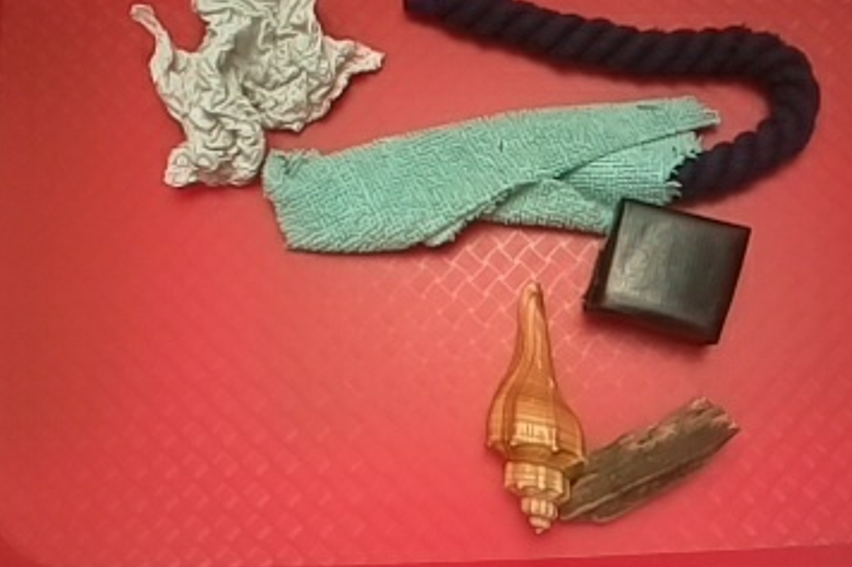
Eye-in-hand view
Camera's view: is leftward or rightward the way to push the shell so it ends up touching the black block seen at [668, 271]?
rightward
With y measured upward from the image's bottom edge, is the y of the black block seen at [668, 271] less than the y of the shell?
no
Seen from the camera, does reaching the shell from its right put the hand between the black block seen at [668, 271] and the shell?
yes
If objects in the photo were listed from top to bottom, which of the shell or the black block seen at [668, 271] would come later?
the shell
